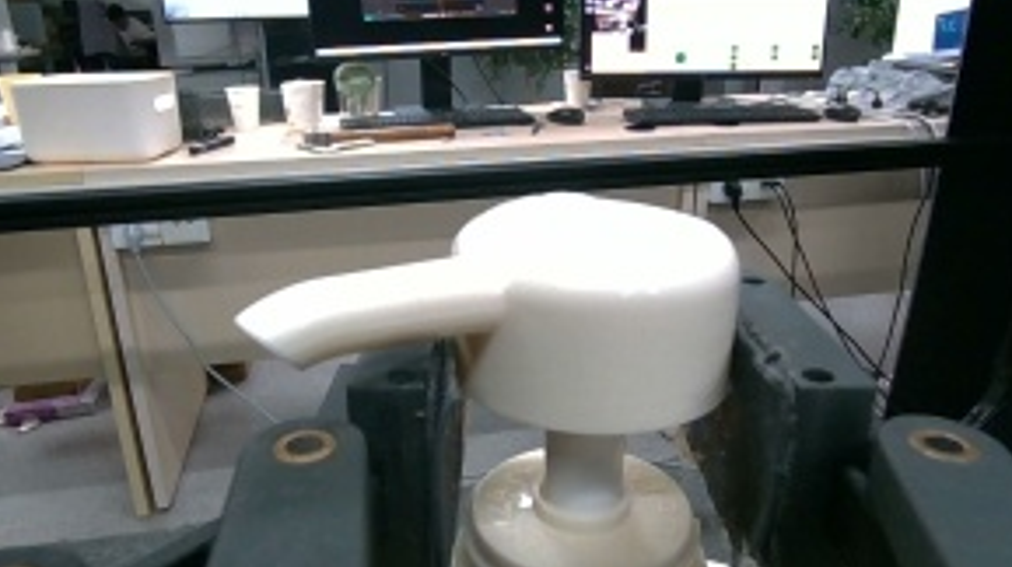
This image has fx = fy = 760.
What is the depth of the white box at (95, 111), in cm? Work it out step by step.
Actual size ≈ 14.9 cm
Endpoints: (94, 73), (98, 157)
Size in pixels = √((98 − 94)² + (157 − 73)²) = 84 px
Depth = focal length × actual size / size in pixels = 760 × 14.9 / 84 = 134.8 cm
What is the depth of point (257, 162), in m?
1.324
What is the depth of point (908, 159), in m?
1.158
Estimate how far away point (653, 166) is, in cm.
106.9
